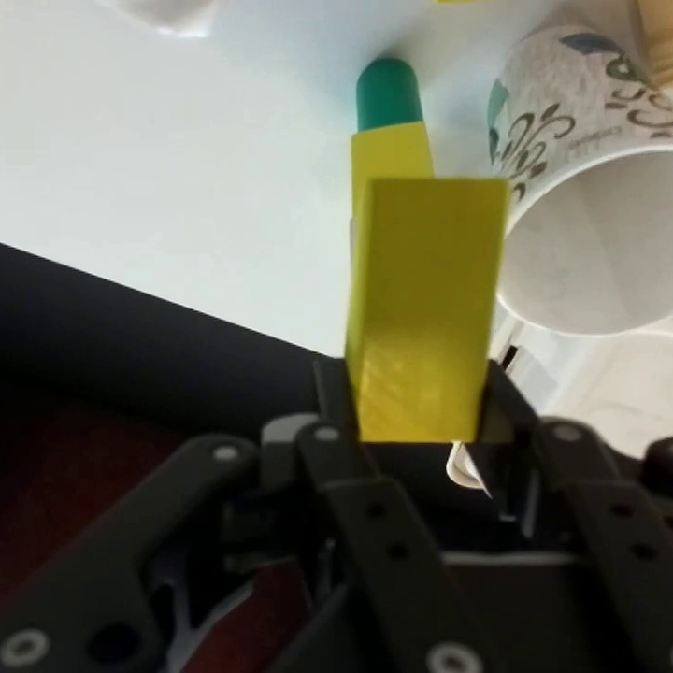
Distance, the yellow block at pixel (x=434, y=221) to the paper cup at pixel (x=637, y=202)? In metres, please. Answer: ~0.194m
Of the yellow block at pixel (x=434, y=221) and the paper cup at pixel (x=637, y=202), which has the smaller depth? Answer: The yellow block, by the look of it.
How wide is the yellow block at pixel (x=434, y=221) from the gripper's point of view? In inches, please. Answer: Probably around 1.2in.
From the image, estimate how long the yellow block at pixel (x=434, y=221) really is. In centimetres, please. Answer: I'd put the yellow block at pixel (x=434, y=221) at 5.8cm.
